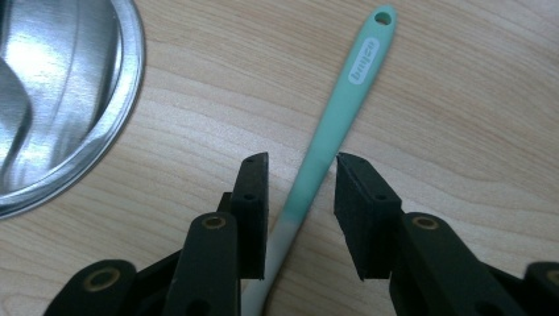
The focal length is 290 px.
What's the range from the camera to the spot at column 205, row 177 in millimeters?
125mm.
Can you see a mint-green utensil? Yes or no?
Yes.
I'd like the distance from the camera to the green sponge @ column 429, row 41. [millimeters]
No green sponge visible.
